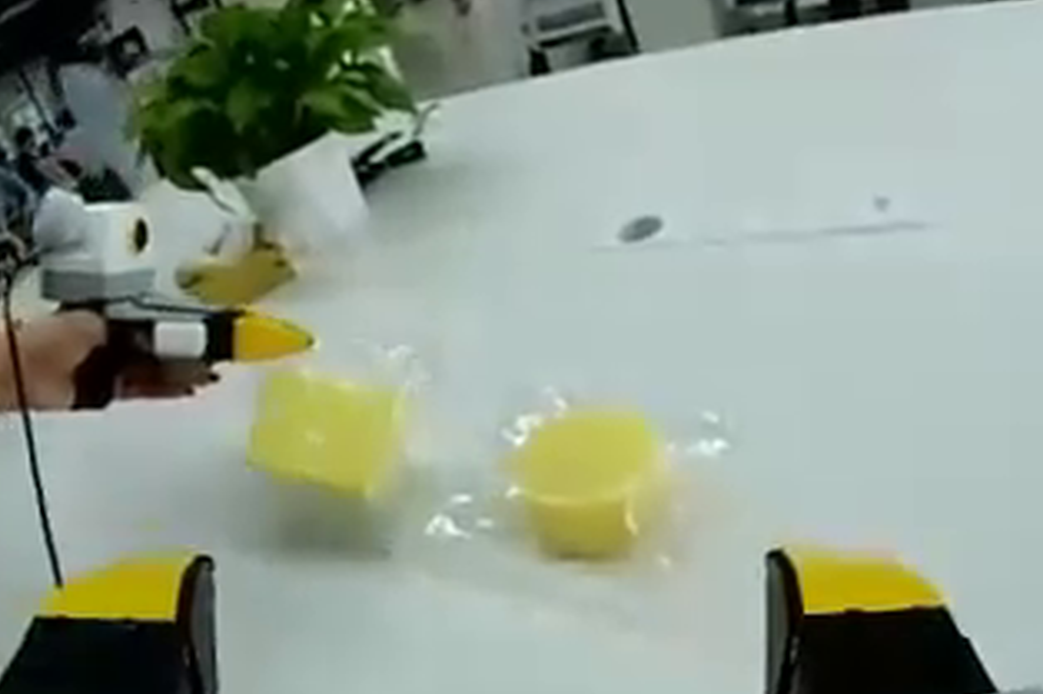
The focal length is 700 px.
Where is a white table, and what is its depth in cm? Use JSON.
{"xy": [1018, 333], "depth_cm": 32.4}
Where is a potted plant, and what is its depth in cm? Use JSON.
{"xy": [270, 84], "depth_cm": 76.9}
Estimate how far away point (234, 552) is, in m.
0.420
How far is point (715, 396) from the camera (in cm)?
39.7
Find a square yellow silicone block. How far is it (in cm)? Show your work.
Position in the image: (327, 430)
Endpoints: (315, 485), (342, 378)
Span in pixels = √((342 - 315)² + (485 - 378)²) = 110 px
Actual span ≈ 6.8 cm
Depth = focal length · actual span / span in pixels = 700 · 6.8 / 110 = 43.3 cm
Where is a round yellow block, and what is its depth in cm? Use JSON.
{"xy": [586, 476], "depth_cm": 33.1}
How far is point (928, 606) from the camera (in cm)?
7.7
